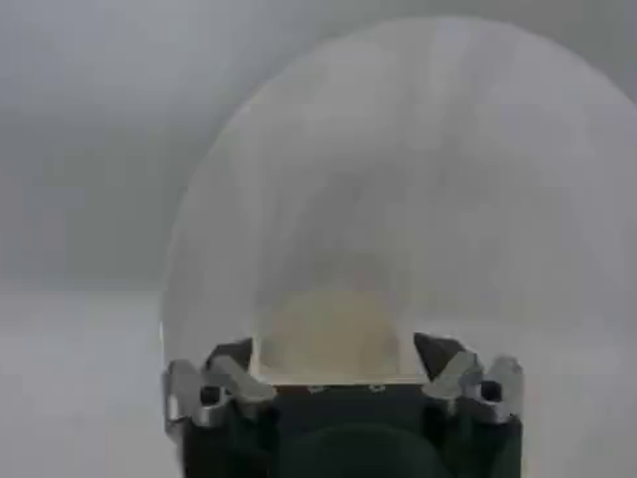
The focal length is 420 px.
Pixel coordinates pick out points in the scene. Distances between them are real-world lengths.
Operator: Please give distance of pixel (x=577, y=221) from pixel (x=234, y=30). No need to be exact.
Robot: 23 cm.
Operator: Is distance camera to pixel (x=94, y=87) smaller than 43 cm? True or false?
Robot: True.
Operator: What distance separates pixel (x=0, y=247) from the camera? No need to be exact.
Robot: 21 cm.
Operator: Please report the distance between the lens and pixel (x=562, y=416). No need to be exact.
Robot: 26 cm.
